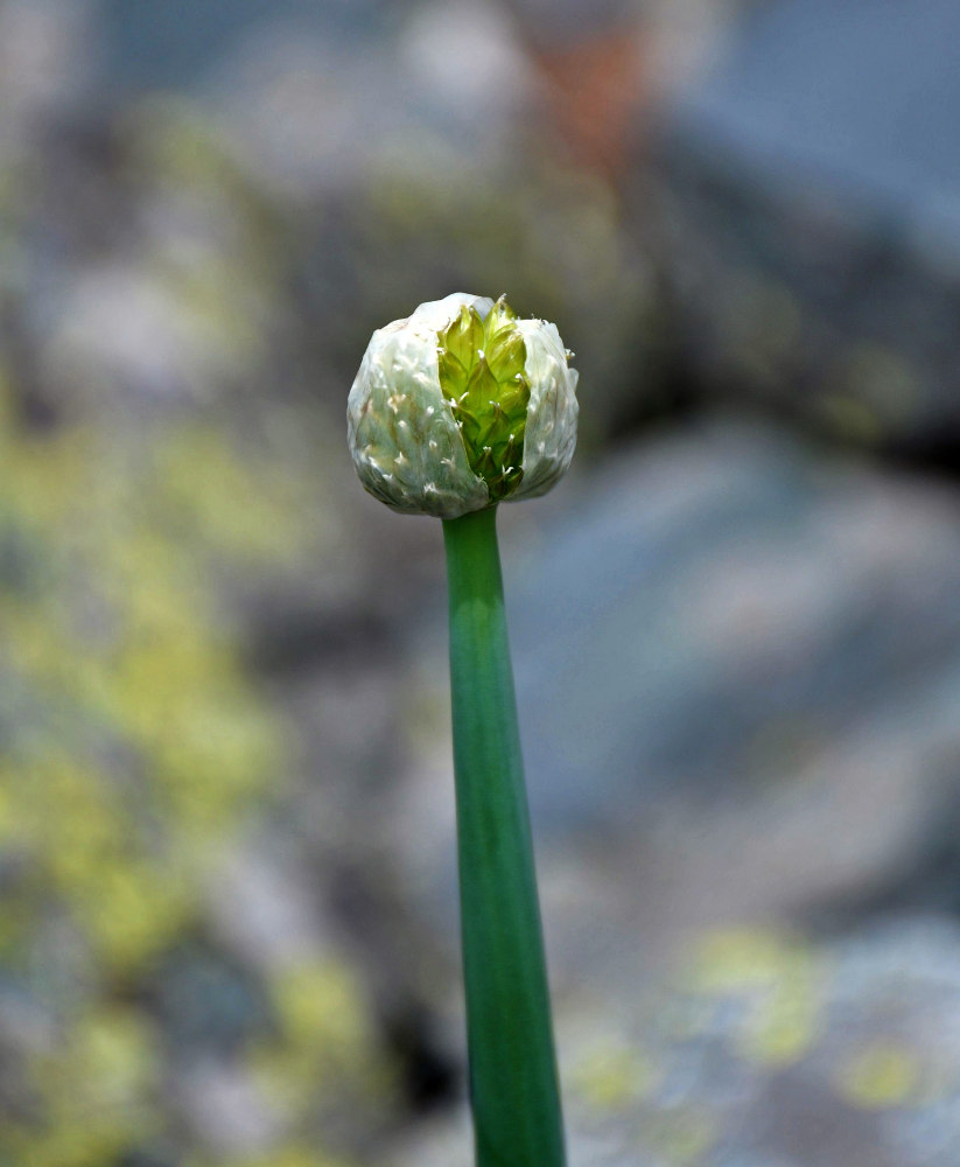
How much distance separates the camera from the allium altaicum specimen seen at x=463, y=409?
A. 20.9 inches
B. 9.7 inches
B. 9.7 inches
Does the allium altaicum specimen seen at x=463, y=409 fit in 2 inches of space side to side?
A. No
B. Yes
B. Yes
